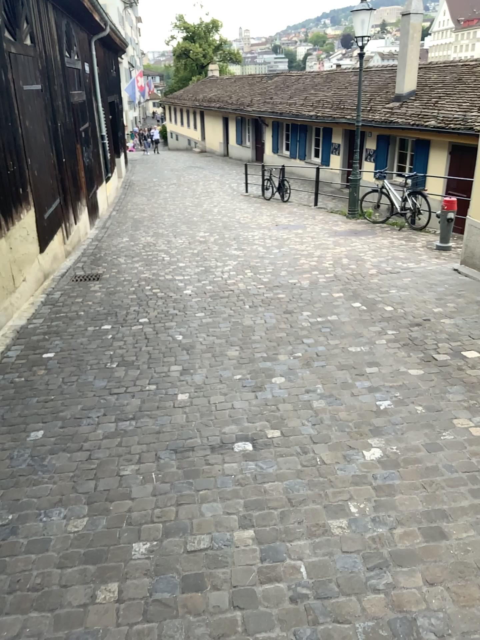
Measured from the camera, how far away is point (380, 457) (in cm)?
262

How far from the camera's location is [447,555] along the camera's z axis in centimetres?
199

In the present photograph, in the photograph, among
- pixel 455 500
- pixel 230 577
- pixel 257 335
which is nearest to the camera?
pixel 230 577

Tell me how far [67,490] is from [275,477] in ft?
3.23

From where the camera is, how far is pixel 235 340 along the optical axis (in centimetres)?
440

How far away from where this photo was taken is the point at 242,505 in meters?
2.35

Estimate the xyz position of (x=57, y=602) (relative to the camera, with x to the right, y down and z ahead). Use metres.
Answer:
(-0.64, 1.02, 1.90)

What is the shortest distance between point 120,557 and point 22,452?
1.11 meters

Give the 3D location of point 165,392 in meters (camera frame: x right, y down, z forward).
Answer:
(-0.49, 0.53, 3.54)

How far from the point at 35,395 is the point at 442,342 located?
2974 mm

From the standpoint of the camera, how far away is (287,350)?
414cm

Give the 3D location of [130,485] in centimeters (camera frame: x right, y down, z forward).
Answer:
(-52, 82, 255)

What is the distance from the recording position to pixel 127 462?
2744mm

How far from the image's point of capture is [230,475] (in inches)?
101

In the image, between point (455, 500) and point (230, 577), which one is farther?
point (455, 500)

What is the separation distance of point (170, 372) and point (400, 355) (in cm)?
167

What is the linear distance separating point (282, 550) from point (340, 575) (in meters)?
0.24

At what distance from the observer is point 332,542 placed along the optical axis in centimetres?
209

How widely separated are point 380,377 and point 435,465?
105 cm

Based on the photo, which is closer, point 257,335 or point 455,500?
point 455,500

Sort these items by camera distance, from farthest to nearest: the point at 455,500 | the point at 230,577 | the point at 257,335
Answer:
the point at 257,335 → the point at 455,500 → the point at 230,577

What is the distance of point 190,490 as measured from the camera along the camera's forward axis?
8.14 feet
